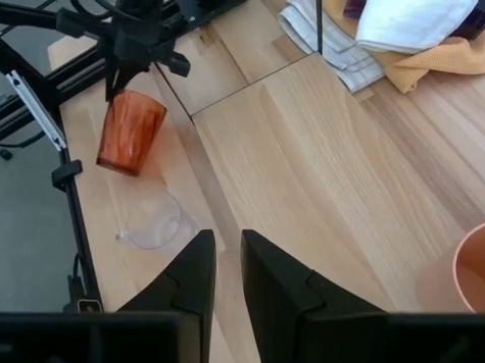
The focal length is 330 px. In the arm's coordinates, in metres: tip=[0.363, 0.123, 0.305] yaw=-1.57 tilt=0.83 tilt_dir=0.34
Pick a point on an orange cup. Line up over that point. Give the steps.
Orange cup: at (476, 280)
Spot straight below the gripper: (304, 304)
Error right in the picture ≈ 0.162 m
Error up in the picture ≈ 0.015 m
Picture right, in the arm's axes = (cos(yaw), sin(yaw)) = (cos(-1.57), sin(-1.57)) = (0.001, -1.000)
Picture up, in the arm's axes = (-sin(yaw), cos(yaw)) = (1.000, 0.001)
Move = error right × picture right + error up × picture up = 0.162 × (0.001, -1.000) + 0.015 × (1.000, 0.001) = (0.015, -0.162) m
Goal = tip + move = (0.363, 0.123) + (0.015, -0.162) = (0.378, -0.039) m
Distance to move = √(0.015² + (-0.162)²) = 0.163 m
Lined up to begin with (within 0.02 m)? 0.163 ≥ 0.02, so no
